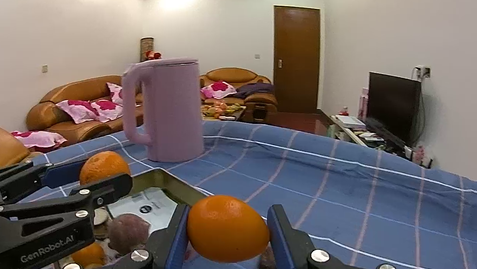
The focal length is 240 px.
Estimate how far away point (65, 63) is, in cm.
236.3
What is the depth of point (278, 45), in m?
3.97
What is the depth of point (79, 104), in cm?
207.4
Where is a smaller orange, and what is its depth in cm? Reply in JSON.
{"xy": [227, 229], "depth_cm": 10.0}
